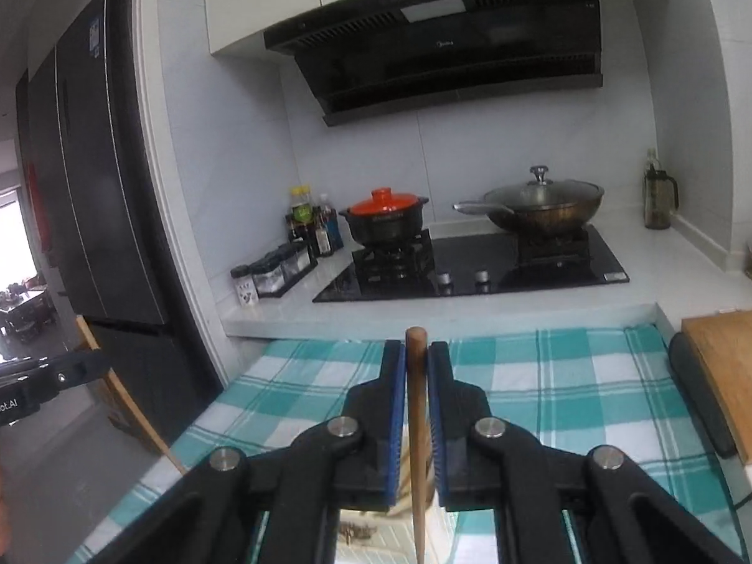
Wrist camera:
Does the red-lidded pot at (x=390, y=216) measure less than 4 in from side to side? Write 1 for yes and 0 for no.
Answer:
0
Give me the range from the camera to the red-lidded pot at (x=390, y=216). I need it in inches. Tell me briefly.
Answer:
The red-lidded pot at (x=390, y=216) sits 37.9 in from the camera.
